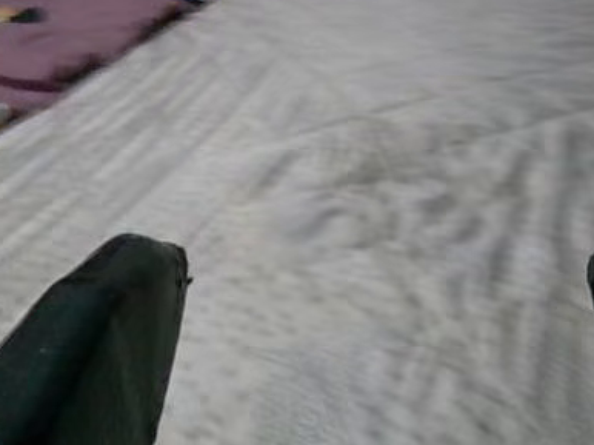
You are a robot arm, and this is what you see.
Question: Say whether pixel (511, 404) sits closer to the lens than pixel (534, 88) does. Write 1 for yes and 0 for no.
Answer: 1

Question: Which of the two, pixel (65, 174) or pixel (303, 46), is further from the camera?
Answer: Pixel (303, 46)

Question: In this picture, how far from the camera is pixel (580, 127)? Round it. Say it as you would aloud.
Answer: Fifty-eight centimetres

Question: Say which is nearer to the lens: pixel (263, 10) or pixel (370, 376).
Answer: Pixel (370, 376)

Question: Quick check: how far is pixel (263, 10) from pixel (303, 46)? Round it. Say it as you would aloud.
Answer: Fifteen centimetres

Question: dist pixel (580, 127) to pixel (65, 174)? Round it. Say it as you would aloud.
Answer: Forty-nine centimetres

